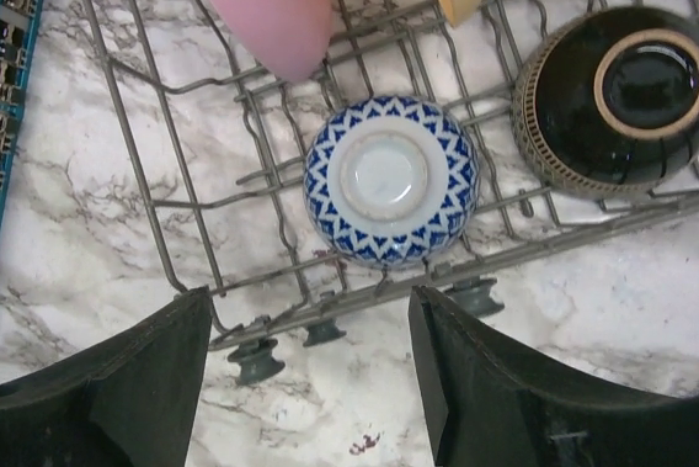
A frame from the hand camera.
**Question:** The dark brown bowl at x=615, y=110 is the target. Which way does the blue-patterned bowl at x=391, y=184 have to move in the image to reach it, right or left?
**Answer:** Right

**Question:** if the fingers only open to 200 mm, is the blue-patterned bowl at x=391, y=184 narrow enough for them?
**Answer:** Yes

**Question:** which way does the blue-patterned bowl at x=391, y=184 move in the image to get to the dark brown bowl at x=615, y=110, up or down?
**Answer:** Up

